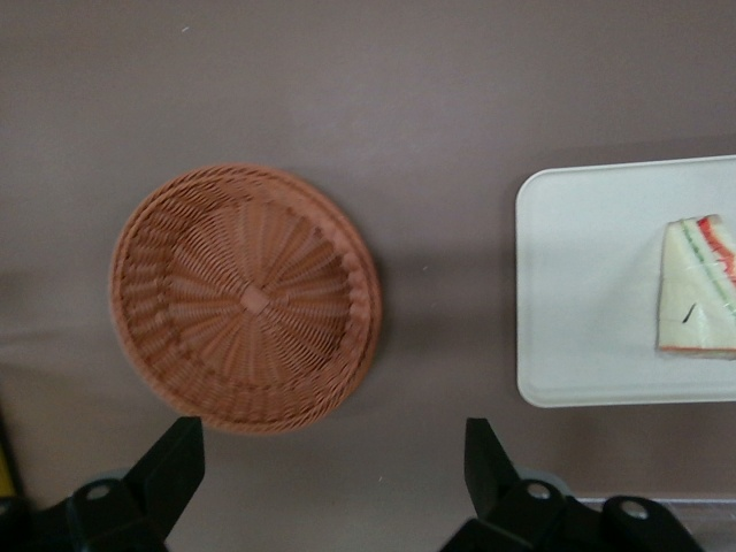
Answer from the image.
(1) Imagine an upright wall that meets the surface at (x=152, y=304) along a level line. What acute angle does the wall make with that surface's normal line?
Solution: 48°
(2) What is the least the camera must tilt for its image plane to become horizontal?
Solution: 13°
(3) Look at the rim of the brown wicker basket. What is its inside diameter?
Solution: 10.8 inches
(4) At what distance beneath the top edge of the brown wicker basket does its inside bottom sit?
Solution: 1.7 inches
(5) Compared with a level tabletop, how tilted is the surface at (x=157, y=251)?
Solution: 52°
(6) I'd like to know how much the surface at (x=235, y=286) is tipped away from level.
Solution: 3°
